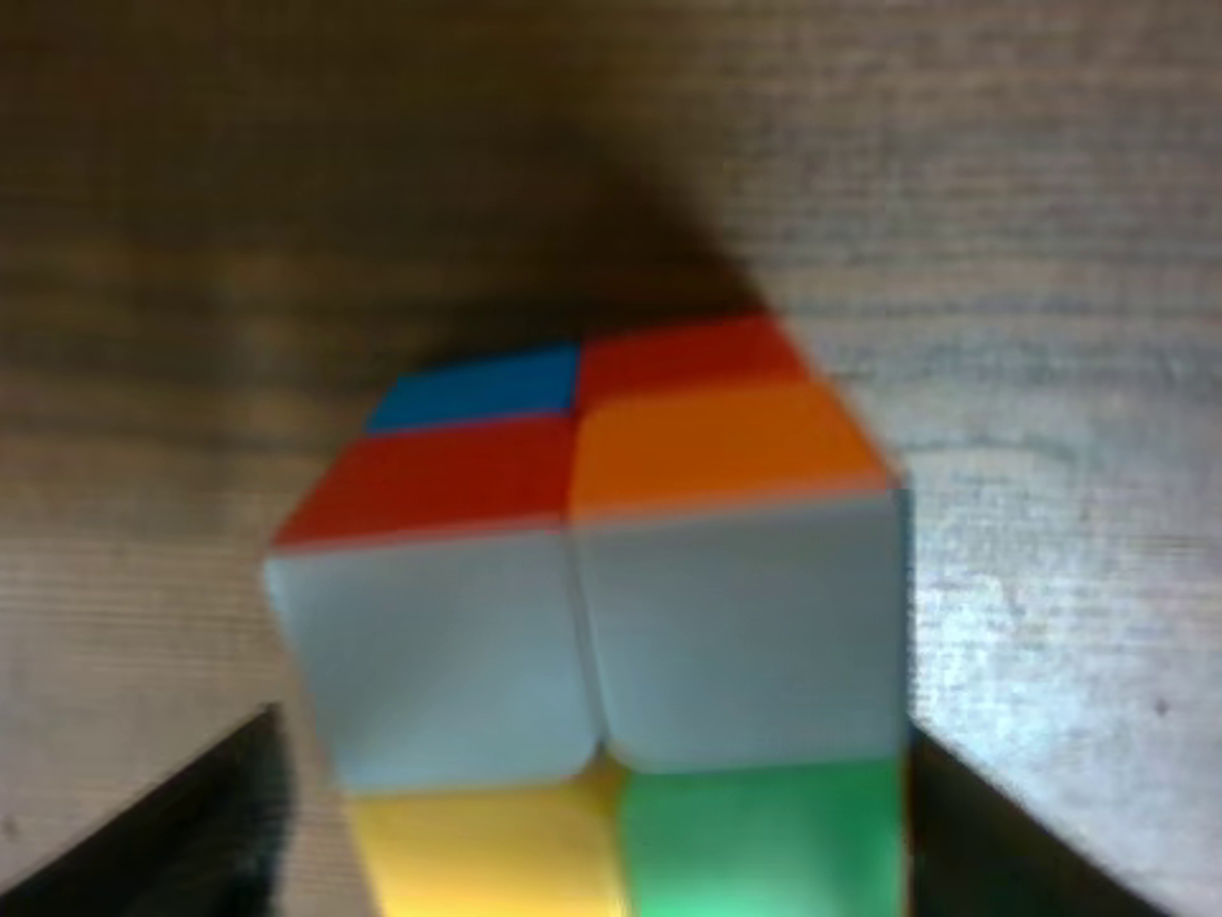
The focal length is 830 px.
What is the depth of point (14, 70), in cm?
10.2
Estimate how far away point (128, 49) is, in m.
0.100
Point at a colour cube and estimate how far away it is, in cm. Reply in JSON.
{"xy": [591, 584], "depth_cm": 6.3}
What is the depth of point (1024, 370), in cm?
10.6
